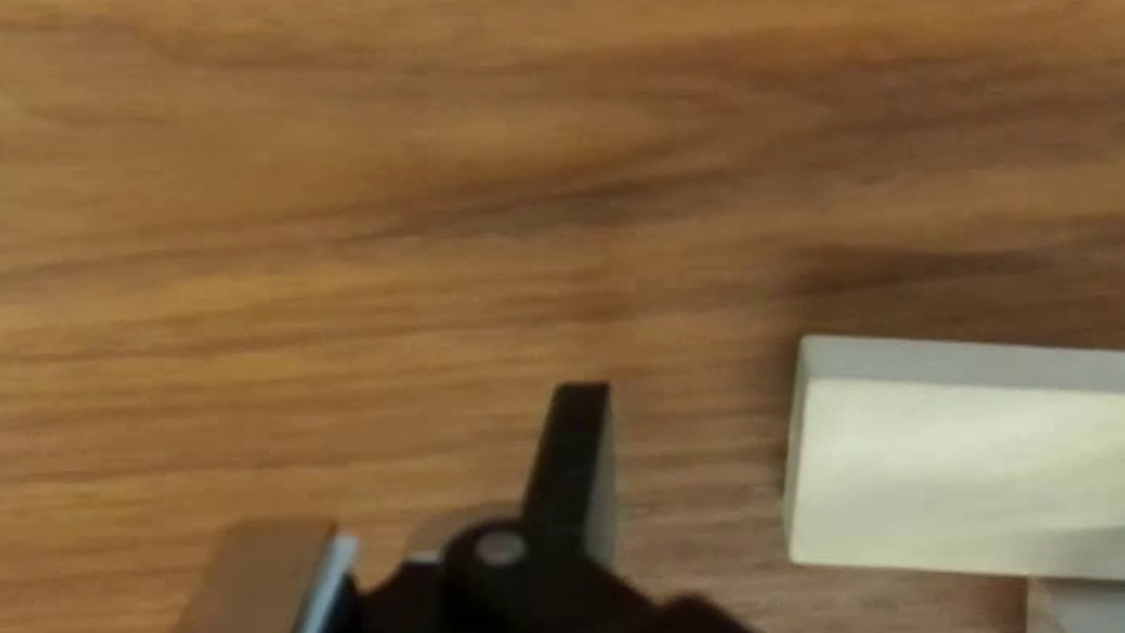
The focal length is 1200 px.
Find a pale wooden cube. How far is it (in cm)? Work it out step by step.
Location: (1027, 462)
Edge pixels: (1009, 575), (1021, 347)
Span in pixels = √((1021 − 1009)² + (575 − 347)²) = 228 px
Physical span ≈ 3.3 cm
Distance = focal length × physical span ÷ span in pixels = 1200 × 3.3 ÷ 228 = 17.4 cm
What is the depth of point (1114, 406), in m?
0.161
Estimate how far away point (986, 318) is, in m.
0.180
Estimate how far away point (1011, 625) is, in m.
0.199
